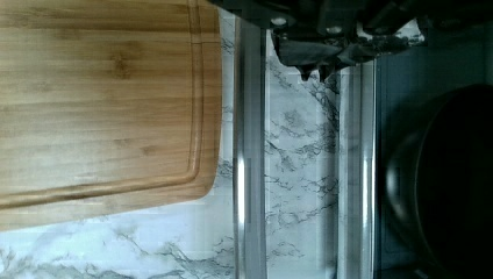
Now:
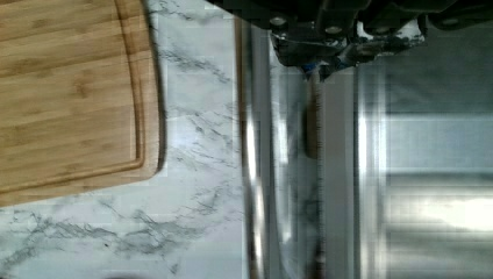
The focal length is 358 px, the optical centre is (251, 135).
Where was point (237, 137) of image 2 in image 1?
[296, 152]
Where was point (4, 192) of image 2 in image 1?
out of view
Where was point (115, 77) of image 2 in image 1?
[172, 58]
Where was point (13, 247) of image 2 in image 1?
out of view
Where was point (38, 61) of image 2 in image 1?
[62, 16]
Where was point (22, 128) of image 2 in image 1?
[17, 111]
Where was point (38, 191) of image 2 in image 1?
[29, 212]
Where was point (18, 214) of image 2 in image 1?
out of view
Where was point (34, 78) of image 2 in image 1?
[50, 39]
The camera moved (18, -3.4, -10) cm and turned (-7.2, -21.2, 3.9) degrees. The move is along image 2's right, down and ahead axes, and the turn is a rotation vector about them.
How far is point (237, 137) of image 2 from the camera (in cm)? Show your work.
Same point in image 1: (296, 152)
Lens distortion: small
With the camera's turn undone = (296, 152) rotated by (7.2, 21.2, -3.9) degrees = (444, 97)
Parallax in x = 444 - 237 = 207 px
Pixels from centre = 444 - 251 = 193 px
Depth = (focal length · move right - pixels from centre · move ahead) / parallax = (358 · 18 - 193 · (-10)) / 207 = (6444 - (-1930)) / 207 = 8374 / 207 = 40.5 cm
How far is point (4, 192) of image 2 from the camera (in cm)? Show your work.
Same point in image 1: out of view, so can't triangulate
Depth by eye ≈ 38.8 cm
